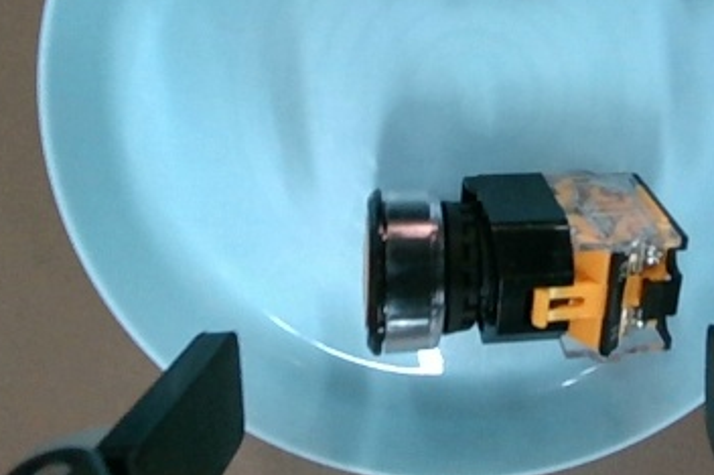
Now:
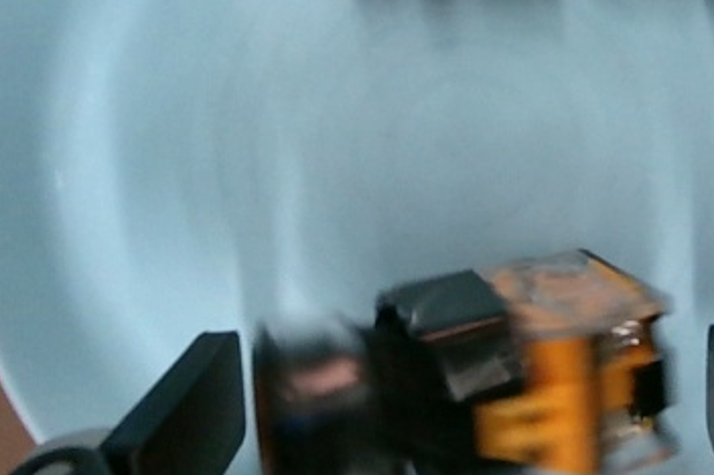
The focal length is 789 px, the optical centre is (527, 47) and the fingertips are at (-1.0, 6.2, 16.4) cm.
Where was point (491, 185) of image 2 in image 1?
[493, 117]
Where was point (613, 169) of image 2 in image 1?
[593, 105]
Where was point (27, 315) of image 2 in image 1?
[107, 221]
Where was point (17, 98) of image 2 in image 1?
[90, 41]
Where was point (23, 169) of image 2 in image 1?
[96, 103]
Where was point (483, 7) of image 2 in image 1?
out of view
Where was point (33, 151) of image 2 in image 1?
[103, 88]
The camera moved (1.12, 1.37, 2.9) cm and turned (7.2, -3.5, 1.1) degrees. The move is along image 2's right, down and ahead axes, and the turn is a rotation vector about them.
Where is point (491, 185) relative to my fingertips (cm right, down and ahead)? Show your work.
In image 1: (493, 117)
Lens distortion: small
With the camera's turn undone = (493, 117) rotated by (-7.2, 3.5, -1.1) degrees = (543, 219)
Parallax in x = 543 − 491 = 52 px
Pixels from centre = 543 − 527 = 16 px
Depth = (focal length × move right − pixels from centre × move ahead) ÷ parallax = (789 × 1.12 − 16 × 2.9) ÷ 52 = (883.68 − 46.4) ÷ 52 = 837.28 ÷ 52 = 16.1 cm
Right of the camera = (x − centre x) × depth ÷ focal length = (491 − 527) × 16.1 ÷ 789 = -0.7 cm
Down from the camera = (y − centre y) × depth ÷ focal length = (185 − 47) × 16.1 ÷ 789 = 2.8 cm
Offset = (right, down, depth) − fingertips = (-0.7, 2.8, 16.1) − (-1.0, 6.2, 16.4) = (0.3, -3.4, -0.3) cm
Would closing now pinch that exact spot? no
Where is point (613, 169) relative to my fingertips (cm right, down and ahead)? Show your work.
In image 1: (593, 105)
Lens distortion: small
With the camera's turn undone = (593, 105) rotated by (-7.2, 3.5, -1.1) degrees = (646, 205)
Parallax in y = 205 − 169 = 36 px
Pixels from centre = 205 − 47 = 158 px
Depth = (focal length × move down − pixels from centre × move ahead) ÷ parallax = (789 × 1.37 − 158 × 2.9) ÷ 36 = (1080.93 − 458.2) ÷ 36 = 622.73 ÷ 36 = 17.3 cm
Right of the camera = (x − centre x) × depth ÷ focal length = (613 − 527) × 17.3 ÷ 789 = 1.9 cm
Down from the camera = (y − centre y) × depth ÷ focal length = (169 − 47) × 17.3 ÷ 789 = 2.7 cm
Offset = (right, down, depth) − fingertips = (1.9, 2.7, 17.3) − (-1.0, 6.2, 16.4) = (2.9, -3.5, 0.9) cm
Would closing now pinch that exact spot? no
